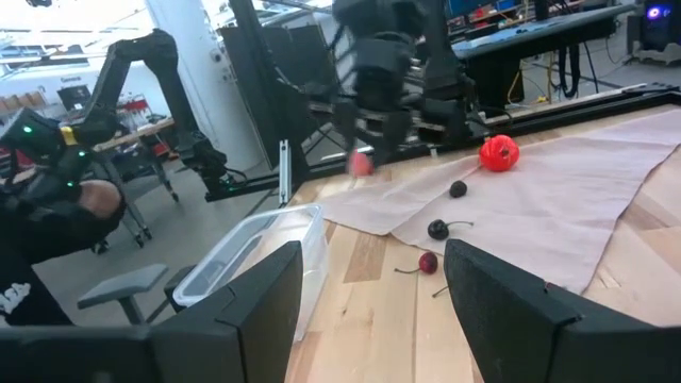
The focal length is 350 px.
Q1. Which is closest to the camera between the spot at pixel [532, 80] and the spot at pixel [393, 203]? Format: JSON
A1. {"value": "spot at pixel [393, 203]"}

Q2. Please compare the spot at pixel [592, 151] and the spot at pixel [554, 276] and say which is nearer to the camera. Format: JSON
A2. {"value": "spot at pixel [554, 276]"}

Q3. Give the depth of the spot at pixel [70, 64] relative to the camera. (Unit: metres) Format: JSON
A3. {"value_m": 3.833}

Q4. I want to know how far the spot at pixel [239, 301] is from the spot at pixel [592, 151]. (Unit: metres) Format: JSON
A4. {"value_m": 0.614}

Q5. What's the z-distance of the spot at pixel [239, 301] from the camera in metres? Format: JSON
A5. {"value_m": 0.067}

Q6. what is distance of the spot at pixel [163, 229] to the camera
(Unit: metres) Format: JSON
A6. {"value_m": 3.256}

